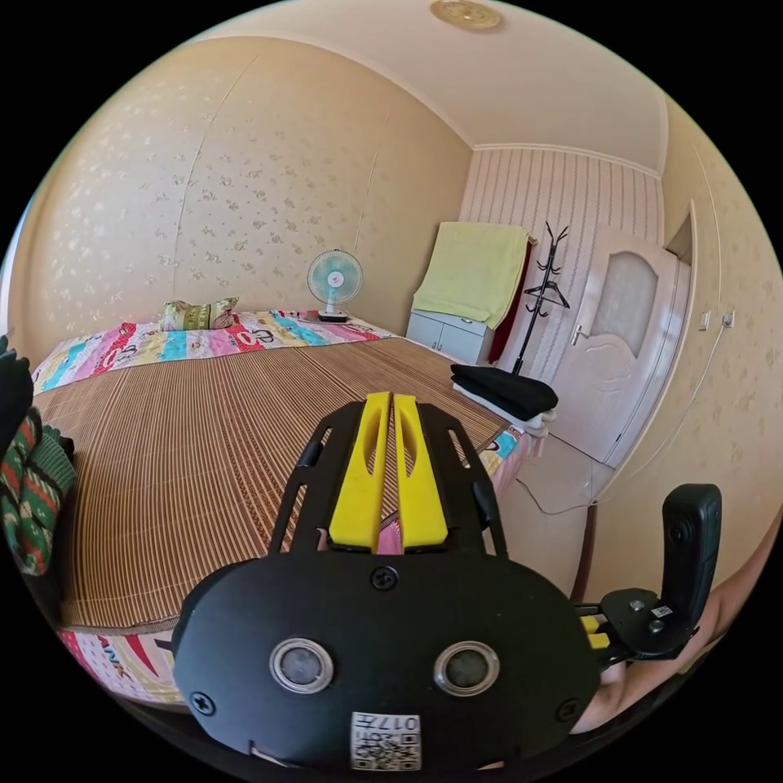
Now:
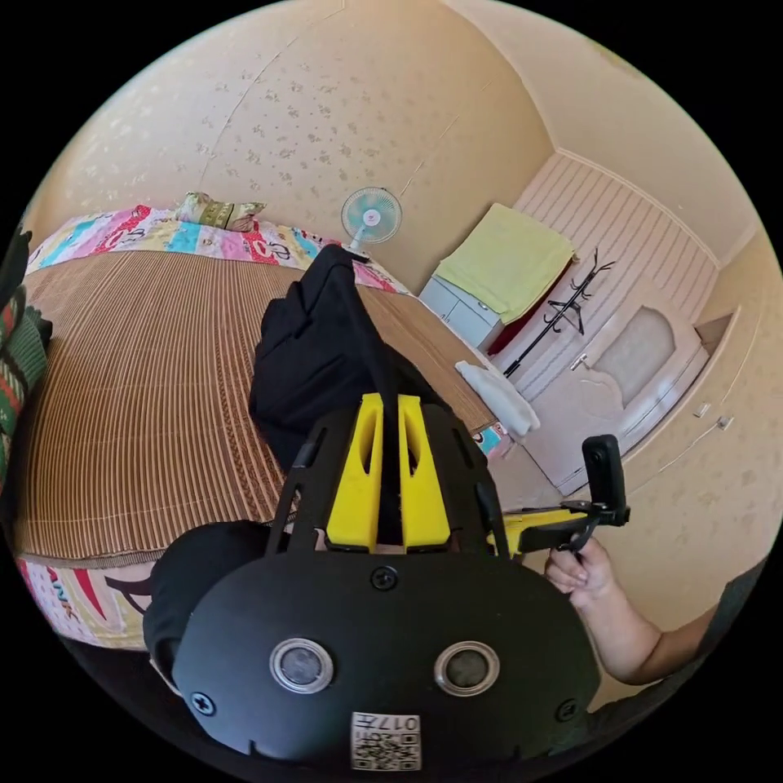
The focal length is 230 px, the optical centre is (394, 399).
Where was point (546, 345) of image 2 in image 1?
[540, 332]
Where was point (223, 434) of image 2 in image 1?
[243, 508]
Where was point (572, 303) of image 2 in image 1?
[547, 283]
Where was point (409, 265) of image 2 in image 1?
[385, 310]
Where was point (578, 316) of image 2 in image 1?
[557, 292]
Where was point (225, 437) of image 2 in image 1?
[246, 510]
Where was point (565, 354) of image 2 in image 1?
[561, 333]
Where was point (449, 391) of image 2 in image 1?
[453, 412]
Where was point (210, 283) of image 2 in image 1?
[207, 382]
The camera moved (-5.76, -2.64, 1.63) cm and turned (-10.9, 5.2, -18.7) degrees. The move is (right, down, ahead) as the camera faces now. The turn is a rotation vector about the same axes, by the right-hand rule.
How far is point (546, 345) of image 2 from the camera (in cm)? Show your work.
In image 1: (540, 332)
Lens distortion: too large to triangulate
Depth by eye ≈ 239.9 cm
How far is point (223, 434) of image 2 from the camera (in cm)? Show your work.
In image 1: (243, 508)
Lens distortion: too large to triangulate
Depth by eye ≈ 30.4 cm
